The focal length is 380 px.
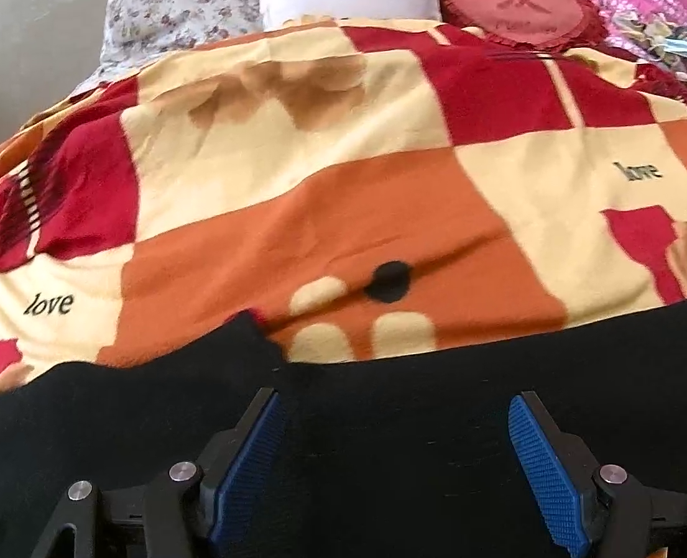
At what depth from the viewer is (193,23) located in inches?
26.88

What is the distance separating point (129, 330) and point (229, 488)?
0.555 ft

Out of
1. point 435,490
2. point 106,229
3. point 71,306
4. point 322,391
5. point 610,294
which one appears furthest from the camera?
point 106,229

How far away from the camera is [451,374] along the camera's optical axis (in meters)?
0.142

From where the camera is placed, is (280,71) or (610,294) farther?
(280,71)

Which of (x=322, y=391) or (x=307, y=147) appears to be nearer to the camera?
(x=322, y=391)

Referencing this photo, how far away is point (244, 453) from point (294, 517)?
0.051 m

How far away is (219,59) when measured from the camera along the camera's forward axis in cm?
37.2

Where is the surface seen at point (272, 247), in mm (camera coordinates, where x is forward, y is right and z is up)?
(227, -43, 19)

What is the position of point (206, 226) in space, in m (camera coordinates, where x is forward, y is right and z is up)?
(0.253, -0.096, 0.037)

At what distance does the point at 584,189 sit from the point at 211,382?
0.286 metres

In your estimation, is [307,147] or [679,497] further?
[307,147]

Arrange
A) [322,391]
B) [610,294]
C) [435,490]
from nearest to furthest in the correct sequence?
[435,490] < [322,391] < [610,294]

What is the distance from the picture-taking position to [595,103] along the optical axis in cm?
28.5

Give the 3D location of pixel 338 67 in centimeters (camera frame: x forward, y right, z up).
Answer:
(27.7, -0.9, 17.1)

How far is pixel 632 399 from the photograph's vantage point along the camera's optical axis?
0.123 metres

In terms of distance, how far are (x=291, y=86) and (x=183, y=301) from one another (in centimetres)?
18.3

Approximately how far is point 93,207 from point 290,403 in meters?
0.260

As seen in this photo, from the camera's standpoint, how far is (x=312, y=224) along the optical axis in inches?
9.39

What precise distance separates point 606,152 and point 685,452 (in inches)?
10.92

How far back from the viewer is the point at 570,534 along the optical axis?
54 millimetres

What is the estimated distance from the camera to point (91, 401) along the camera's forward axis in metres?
0.140

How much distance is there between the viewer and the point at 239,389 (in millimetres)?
145
